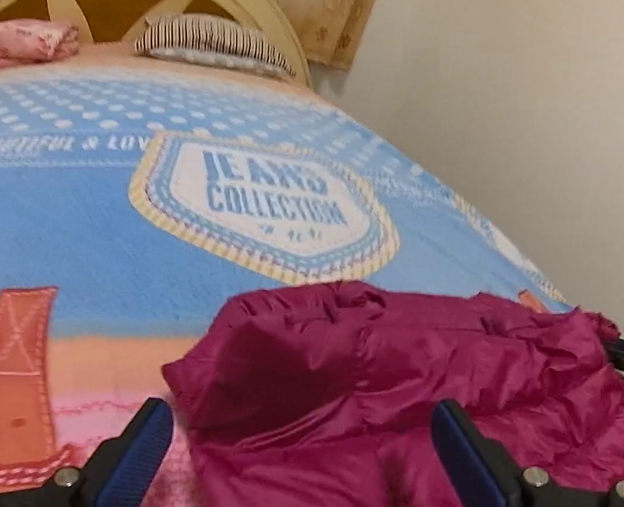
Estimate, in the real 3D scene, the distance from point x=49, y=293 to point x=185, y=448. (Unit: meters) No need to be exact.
0.13 meters

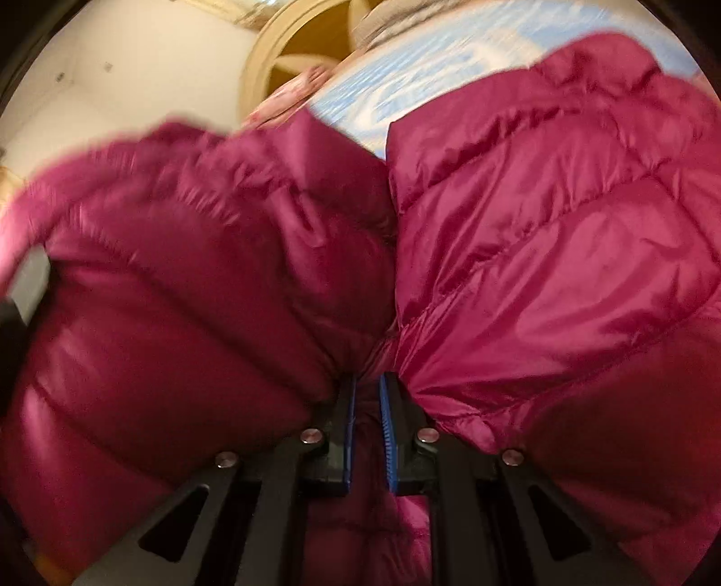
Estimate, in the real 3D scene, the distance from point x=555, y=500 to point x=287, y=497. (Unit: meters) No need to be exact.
0.06 meters

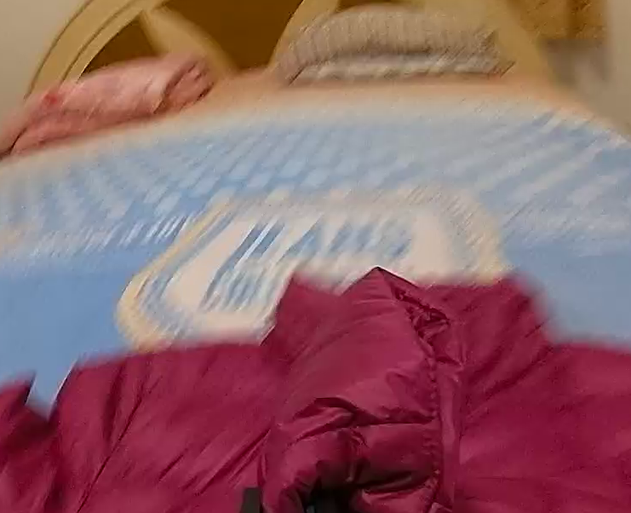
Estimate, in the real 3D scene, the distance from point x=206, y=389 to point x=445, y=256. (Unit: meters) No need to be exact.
0.25 meters

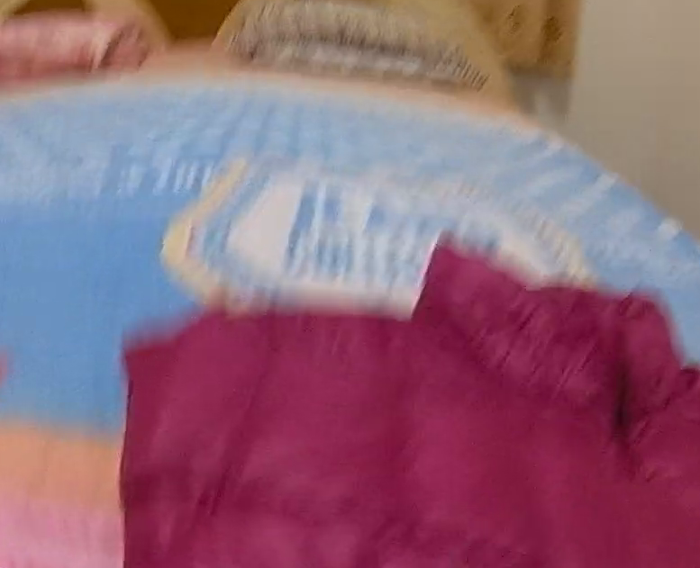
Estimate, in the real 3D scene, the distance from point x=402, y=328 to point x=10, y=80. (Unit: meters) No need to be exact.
1.09 meters

